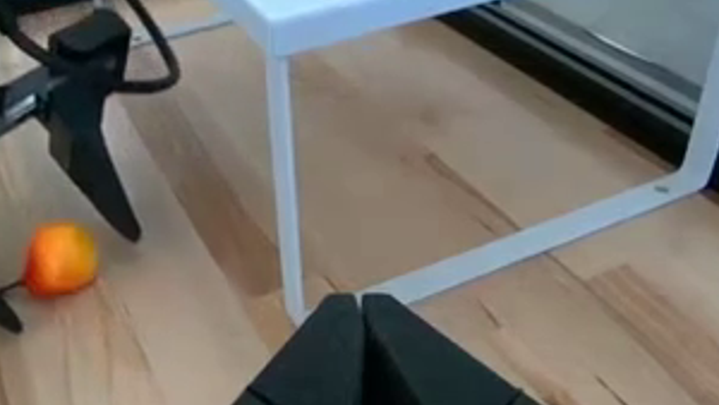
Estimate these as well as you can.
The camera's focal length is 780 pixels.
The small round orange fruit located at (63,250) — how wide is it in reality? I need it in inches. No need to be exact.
1 inch.
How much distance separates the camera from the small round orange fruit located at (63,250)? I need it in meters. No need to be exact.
0.33 meters.
